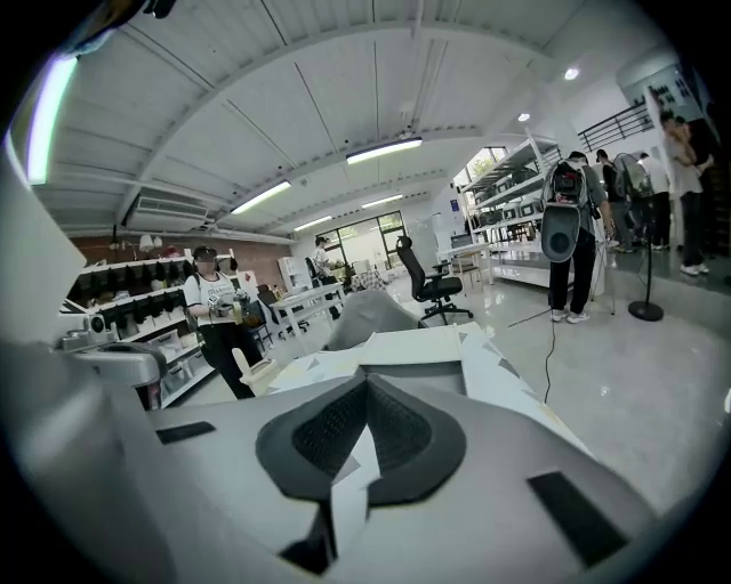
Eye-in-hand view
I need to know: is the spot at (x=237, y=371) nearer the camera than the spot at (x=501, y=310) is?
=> Yes
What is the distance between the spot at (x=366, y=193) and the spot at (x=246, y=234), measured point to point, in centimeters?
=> My estimate is 336 cm.
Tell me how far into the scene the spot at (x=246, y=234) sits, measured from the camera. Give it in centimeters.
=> Estimated at 377 cm.
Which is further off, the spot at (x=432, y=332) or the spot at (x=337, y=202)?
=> The spot at (x=337, y=202) is farther.
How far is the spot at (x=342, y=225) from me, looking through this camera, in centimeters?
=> The camera is 479 cm from the spot at (x=342, y=225).
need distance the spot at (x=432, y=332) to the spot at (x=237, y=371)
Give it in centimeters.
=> Straight line: 156 cm.
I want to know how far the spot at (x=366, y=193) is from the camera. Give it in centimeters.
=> I'd estimate 435 cm.
